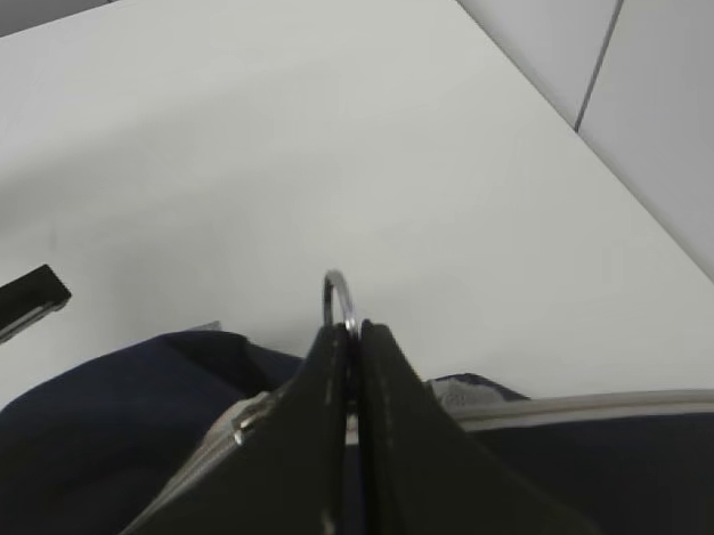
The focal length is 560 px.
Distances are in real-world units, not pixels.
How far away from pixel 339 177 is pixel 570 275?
20.4cm

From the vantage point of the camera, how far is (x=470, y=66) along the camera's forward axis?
0.543 meters

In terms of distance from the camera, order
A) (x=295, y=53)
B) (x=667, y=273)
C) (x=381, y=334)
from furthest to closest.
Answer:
1. (x=295, y=53)
2. (x=667, y=273)
3. (x=381, y=334)

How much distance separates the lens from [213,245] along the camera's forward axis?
456mm

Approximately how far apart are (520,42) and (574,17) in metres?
0.087

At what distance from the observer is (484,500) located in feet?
0.206

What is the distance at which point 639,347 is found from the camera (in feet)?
1.236

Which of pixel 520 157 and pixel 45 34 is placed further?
pixel 45 34

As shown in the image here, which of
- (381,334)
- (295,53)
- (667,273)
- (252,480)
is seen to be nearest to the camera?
(252,480)

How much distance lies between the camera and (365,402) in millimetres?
96

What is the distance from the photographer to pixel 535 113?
50.1 centimetres

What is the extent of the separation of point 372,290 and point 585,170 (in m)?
0.205

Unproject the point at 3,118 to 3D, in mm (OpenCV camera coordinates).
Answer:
(-357, -152, 566)

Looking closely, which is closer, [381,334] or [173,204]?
[381,334]

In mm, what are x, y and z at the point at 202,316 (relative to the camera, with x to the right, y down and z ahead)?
(-115, 37, 421)

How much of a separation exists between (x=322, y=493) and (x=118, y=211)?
473 mm

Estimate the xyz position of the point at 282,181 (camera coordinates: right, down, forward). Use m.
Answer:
(-0.065, -0.075, 0.486)

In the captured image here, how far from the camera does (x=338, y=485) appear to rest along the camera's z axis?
6.7 cm

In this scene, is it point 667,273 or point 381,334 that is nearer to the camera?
point 381,334

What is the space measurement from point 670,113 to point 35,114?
0.569m

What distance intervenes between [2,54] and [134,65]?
16.6 cm

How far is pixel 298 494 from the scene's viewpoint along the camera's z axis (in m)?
0.064

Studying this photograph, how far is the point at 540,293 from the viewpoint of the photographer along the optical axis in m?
0.405
